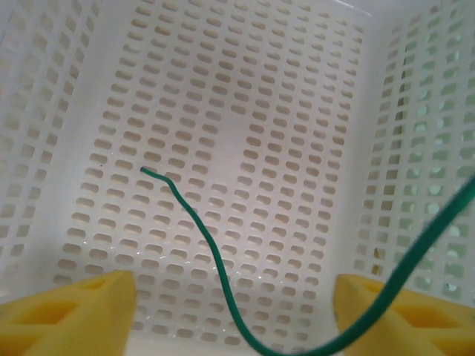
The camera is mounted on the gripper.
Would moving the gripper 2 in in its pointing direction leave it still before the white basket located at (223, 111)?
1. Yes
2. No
1.
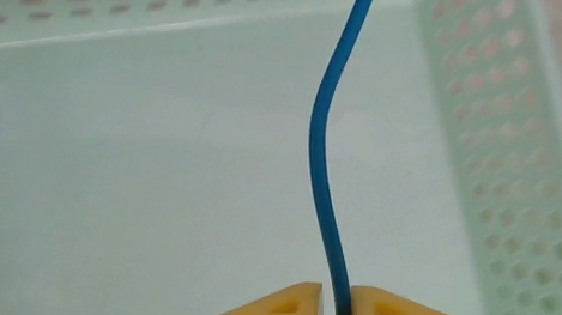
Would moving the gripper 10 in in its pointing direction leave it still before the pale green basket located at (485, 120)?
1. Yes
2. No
2.
